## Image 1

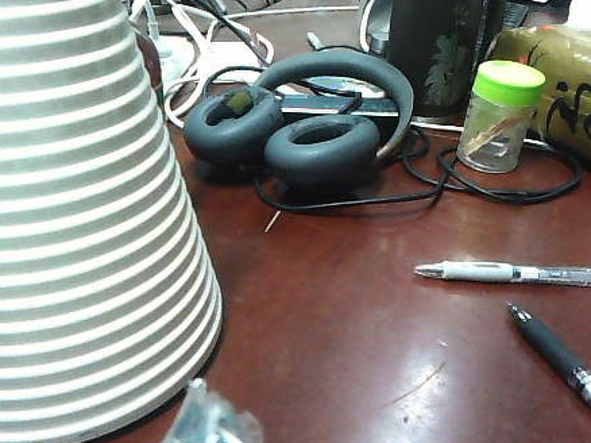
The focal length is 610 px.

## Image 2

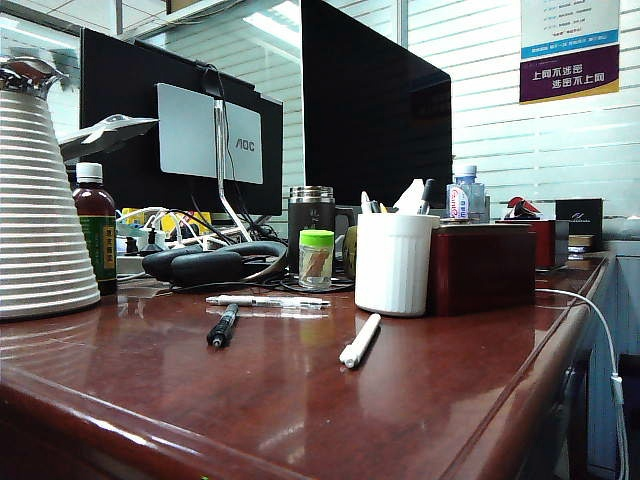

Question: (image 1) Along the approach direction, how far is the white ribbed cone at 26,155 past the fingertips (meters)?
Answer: 0.145

